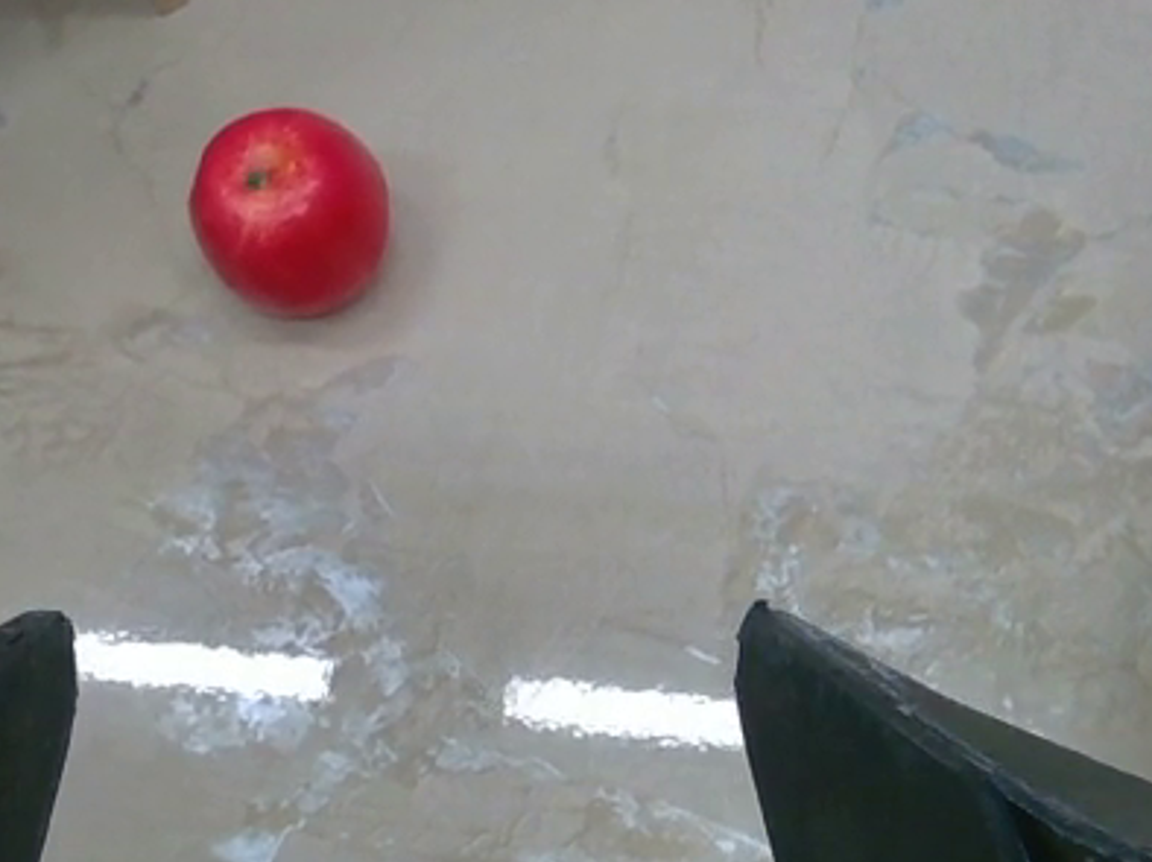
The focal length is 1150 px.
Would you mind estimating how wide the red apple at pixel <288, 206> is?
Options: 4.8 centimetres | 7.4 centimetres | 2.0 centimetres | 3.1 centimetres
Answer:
7.4 centimetres
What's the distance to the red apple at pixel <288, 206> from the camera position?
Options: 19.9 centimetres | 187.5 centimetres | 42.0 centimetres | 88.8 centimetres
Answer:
42.0 centimetres
